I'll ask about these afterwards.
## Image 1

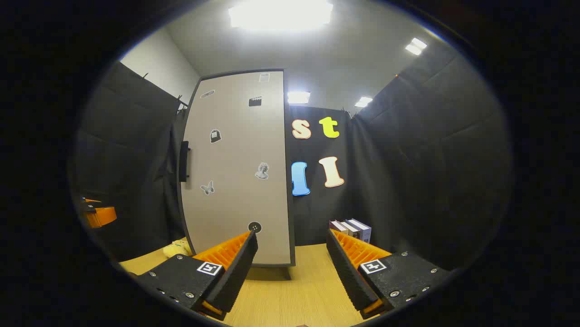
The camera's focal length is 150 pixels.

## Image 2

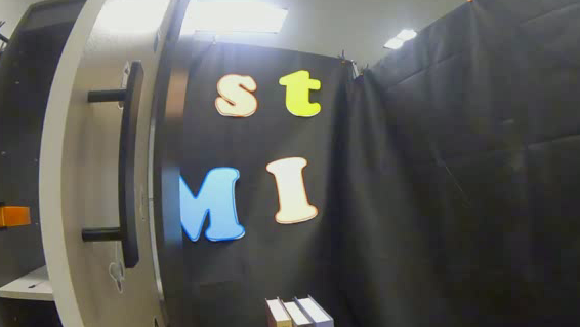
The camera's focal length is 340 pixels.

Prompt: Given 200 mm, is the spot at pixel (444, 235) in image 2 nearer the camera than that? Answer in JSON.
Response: {"result": false}

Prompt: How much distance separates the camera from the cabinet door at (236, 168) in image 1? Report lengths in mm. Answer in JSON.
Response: {"result_mm": 413}

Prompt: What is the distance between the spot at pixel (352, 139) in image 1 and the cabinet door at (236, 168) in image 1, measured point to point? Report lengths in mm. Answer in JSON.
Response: {"result_mm": 1191}

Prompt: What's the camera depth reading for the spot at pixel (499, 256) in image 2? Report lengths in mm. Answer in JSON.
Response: {"result_mm": 253}

